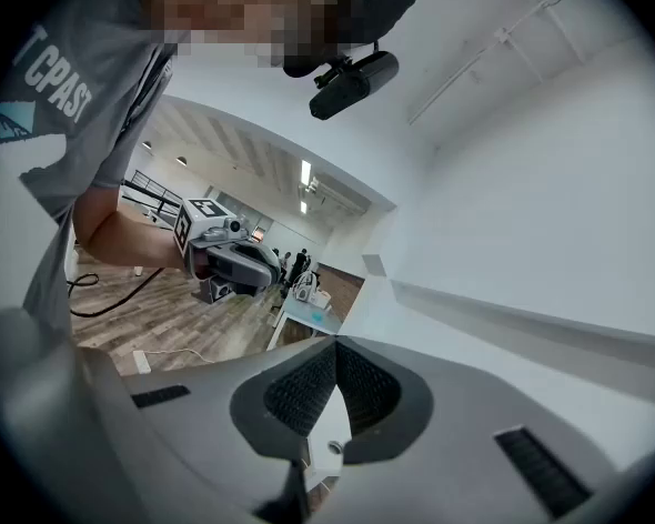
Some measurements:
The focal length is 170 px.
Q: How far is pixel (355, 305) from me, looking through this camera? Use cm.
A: 164 cm or so.
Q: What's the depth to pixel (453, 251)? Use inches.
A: 33 in from the camera.
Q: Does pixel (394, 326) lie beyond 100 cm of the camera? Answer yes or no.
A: Yes.
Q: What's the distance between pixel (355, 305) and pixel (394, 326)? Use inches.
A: Around 19 in, point to point.
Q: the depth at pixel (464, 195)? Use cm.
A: 90 cm or so.
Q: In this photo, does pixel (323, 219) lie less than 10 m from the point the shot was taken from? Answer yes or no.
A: Yes.
